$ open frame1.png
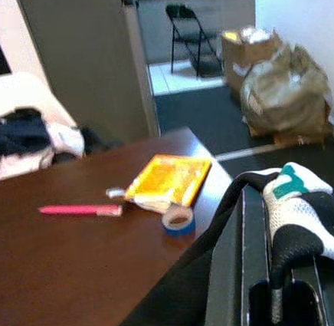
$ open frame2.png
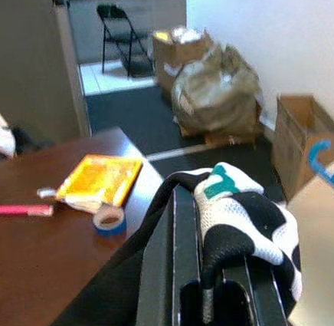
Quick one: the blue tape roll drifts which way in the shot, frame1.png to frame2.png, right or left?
left

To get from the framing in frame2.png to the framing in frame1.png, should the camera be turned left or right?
left

